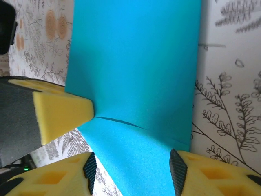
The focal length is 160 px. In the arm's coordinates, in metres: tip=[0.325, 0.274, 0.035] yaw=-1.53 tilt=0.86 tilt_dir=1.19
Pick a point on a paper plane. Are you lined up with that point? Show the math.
Paper plane: pixel (134, 61)
Going straight down, the gripper lands at: (153, 148)
Error right in the picture: about -0.015 m
Error up in the picture: about 0.059 m
Picture right, in the arm's axes = (cos(yaw), sin(yaw)) = (cos(-1.53), sin(-1.53)) = (0.041, -0.999)
Picture up, in the arm's axes = (-sin(yaw), cos(yaw)) = (0.999, 0.041)
Move = error right * picture right + error up * picture up = -0.015 * (0.041, -0.999) + 0.059 * (0.999, 0.041) = (0.058, 0.017) m
Target = tip + move = (0.325, 0.274) + (0.058, 0.017) = (0.383, 0.291) m
Length of the move = sqrt(0.058^2 + 0.017^2) = 0.060 m
Lined up (within 0.02 m)? 0.060 >= 0.02, so no
